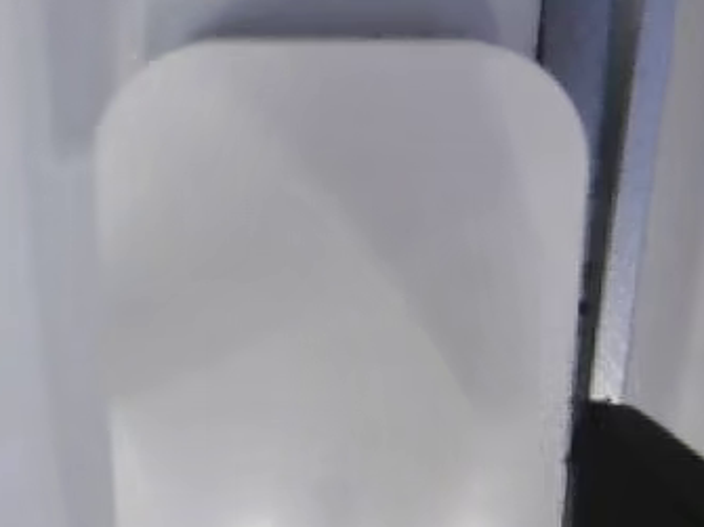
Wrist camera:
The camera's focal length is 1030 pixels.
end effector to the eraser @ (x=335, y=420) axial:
3 cm
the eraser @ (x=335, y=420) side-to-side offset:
Right by 1 cm
